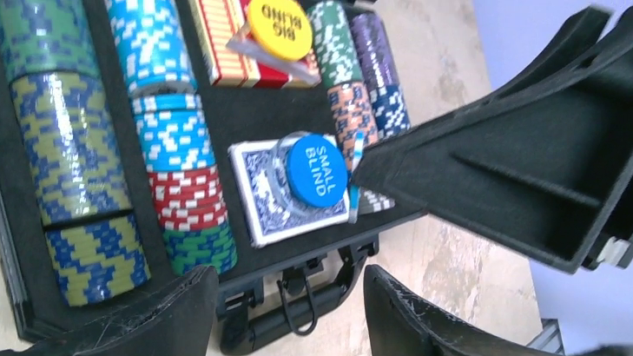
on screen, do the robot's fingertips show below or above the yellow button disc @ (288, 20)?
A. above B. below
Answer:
B. below
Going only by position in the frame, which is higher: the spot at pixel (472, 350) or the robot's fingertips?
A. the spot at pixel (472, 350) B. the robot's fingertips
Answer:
B. the robot's fingertips
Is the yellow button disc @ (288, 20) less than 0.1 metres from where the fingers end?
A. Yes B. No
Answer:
B. No
